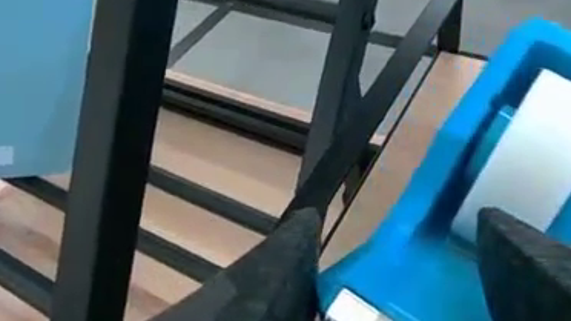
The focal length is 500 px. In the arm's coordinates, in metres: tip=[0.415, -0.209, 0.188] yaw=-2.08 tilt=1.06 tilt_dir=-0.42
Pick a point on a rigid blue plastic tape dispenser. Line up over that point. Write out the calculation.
Rigid blue plastic tape dispenser: at (527, 148)
Spot straight below the gripper: (410, 236)
Error right in the image ~ 0.031 m
Error up in the image ~ 0.023 m
Image right, in the arm's axes = (cos(yaw), sin(yaw)) = (cos(-2.08), sin(-2.08)) = (-0.487, -0.873)
Image up, in the arm's axes = (-sin(yaw), cos(yaw)) = (0.873, -0.487)
Move = error right * image right + error up * image up = 0.031 * (-0.487, -0.873) + 0.023 * (0.873, -0.487) = (0.005, -0.038) m
New position = tip + move = (0.415, -0.209) + (0.005, -0.038) = (0.420, -0.247) m
Length of the move = sqrt(0.005**2 + (-0.038)**2) = 0.038 m
Already lined up (within 0.02 m)? 0.038 >= 0.02, so no
